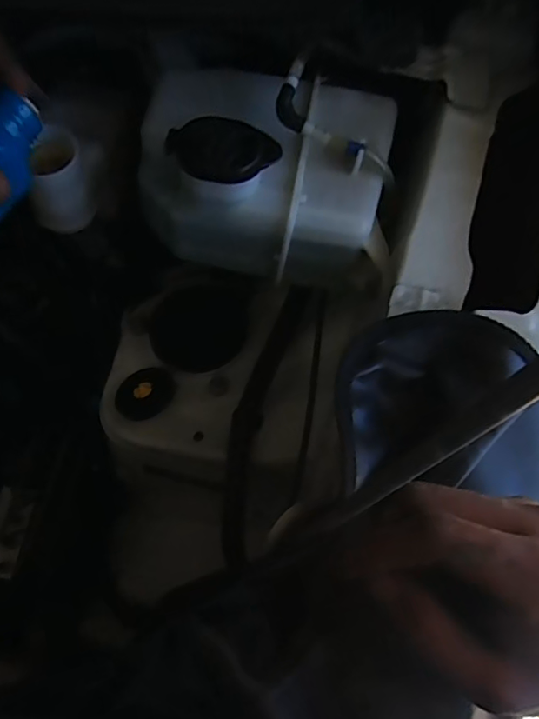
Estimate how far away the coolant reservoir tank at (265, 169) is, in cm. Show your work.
Edges: (139, 171), (390, 171)
Actual size ≈ 17.2 cm
Size in the image = 390 − 139 = 251 px
Focal length ≈ 510 px
Depth = focal length × actual size ÷ size in the image = 510 × 17.2 ÷ 251 = 34.9 cm
